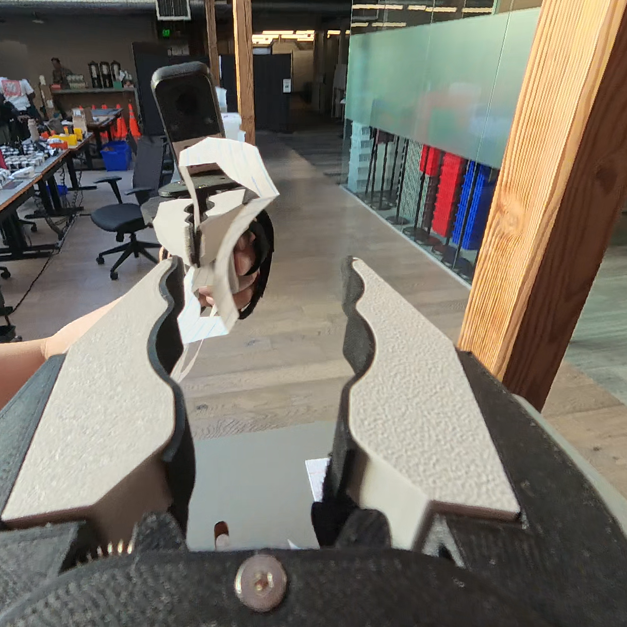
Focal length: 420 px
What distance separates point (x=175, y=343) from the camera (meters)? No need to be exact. 0.11 m
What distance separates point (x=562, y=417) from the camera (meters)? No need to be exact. 2.28 m
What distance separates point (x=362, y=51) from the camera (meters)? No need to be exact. 4.68 m
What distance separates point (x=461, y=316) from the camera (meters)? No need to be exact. 3.09 m
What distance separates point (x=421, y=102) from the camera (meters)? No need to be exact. 3.73 m
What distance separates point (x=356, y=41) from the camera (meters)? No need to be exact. 4.78 m
